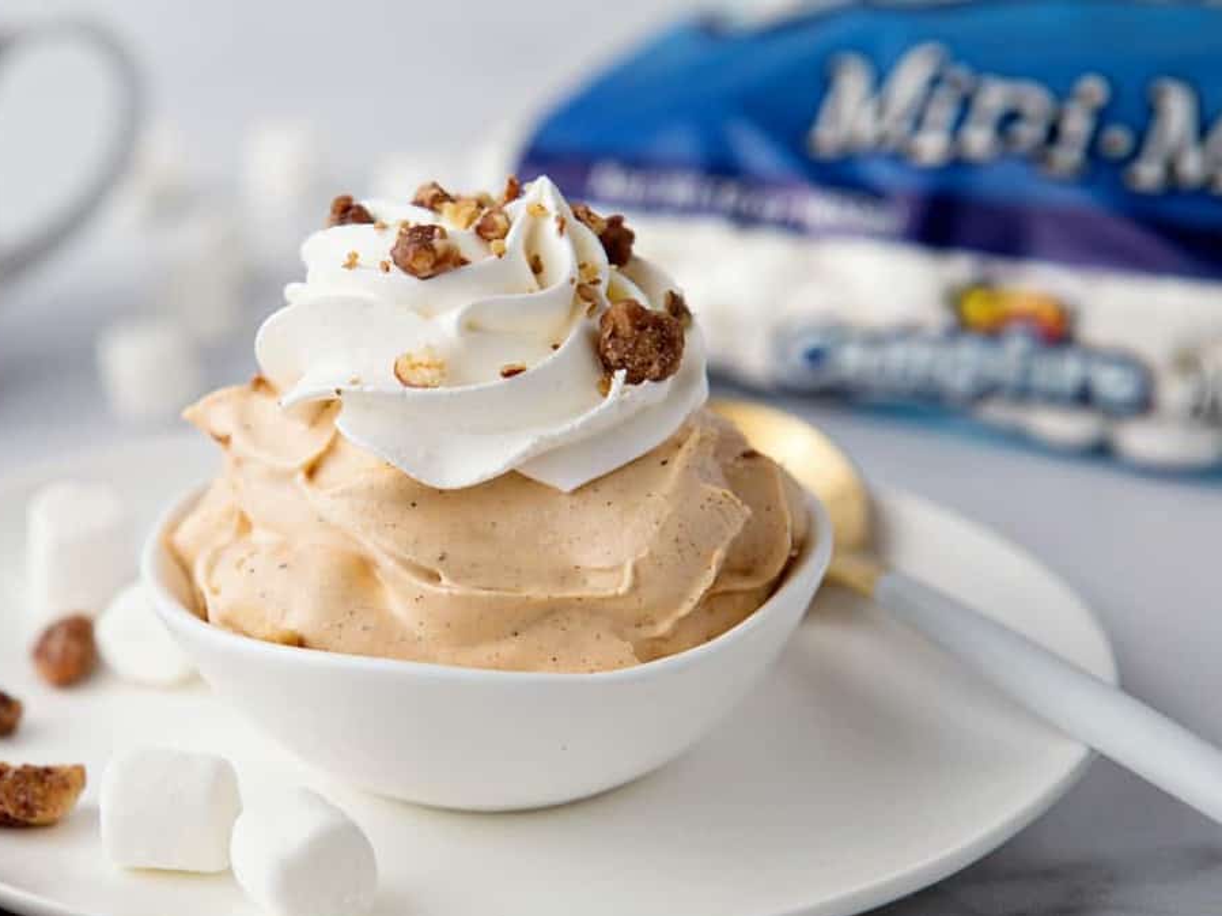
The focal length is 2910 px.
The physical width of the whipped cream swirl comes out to 2.6 inches.
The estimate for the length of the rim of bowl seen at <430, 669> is 4.0 inches.
